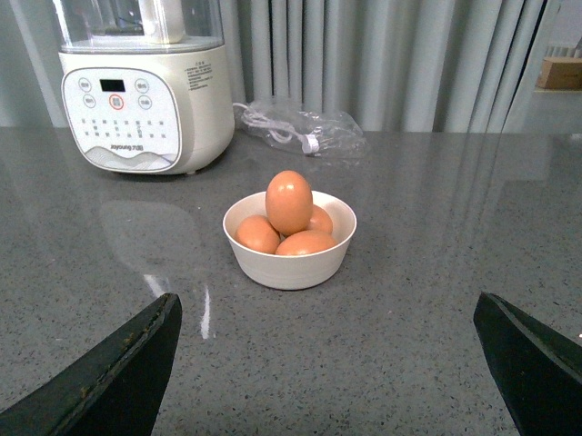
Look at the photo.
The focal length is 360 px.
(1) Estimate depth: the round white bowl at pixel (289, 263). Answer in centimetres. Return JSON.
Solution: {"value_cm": 28.2}
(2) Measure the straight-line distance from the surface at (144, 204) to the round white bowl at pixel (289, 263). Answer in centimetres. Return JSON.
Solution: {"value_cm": 25.5}
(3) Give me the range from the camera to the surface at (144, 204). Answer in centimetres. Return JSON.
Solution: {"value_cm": 45.1}
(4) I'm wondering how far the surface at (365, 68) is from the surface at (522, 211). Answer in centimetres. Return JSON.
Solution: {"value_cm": 39.5}
